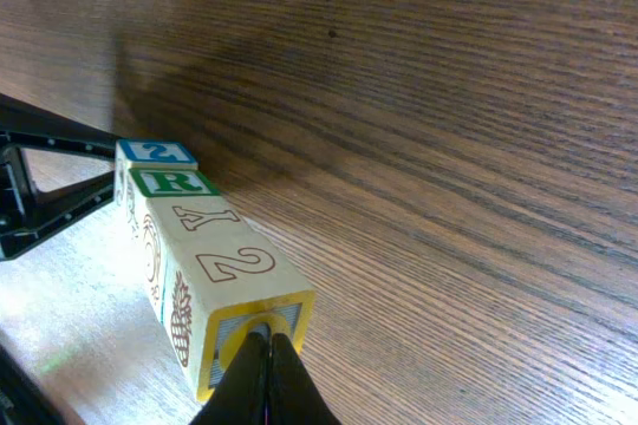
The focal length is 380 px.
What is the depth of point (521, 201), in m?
0.113
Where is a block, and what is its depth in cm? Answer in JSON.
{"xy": [236, 288], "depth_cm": 9.2}
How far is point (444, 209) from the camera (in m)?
0.125
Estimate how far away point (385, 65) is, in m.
0.126
